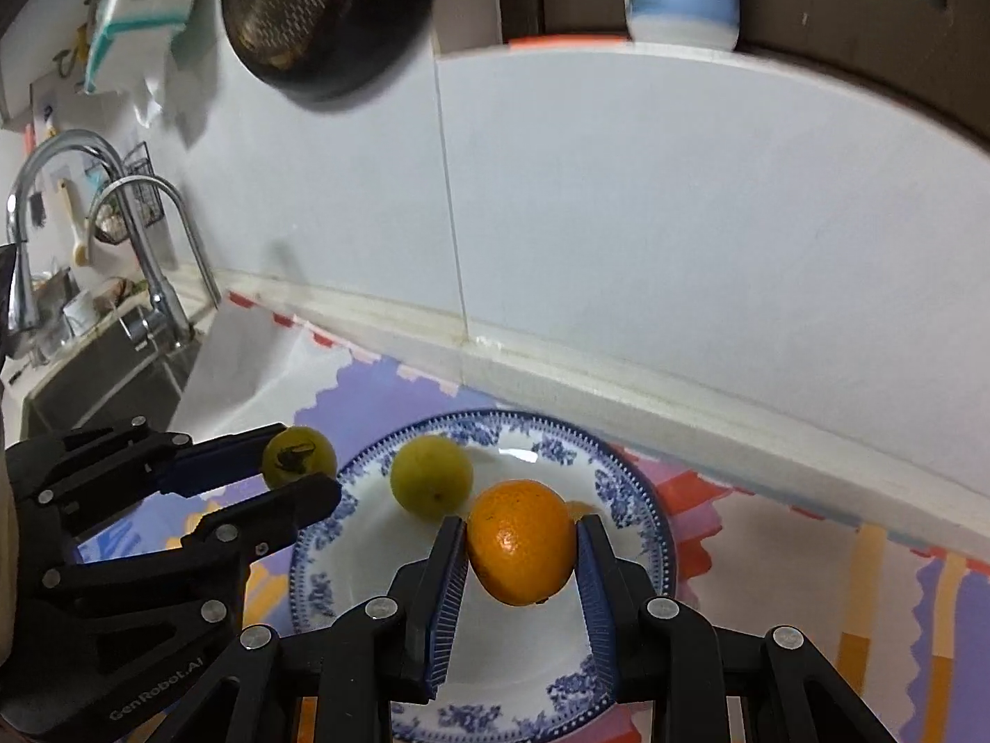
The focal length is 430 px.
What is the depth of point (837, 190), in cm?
13.2
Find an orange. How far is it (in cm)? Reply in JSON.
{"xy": [522, 540], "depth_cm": 10.1}
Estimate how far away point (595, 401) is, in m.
0.27
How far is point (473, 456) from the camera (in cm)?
28.2
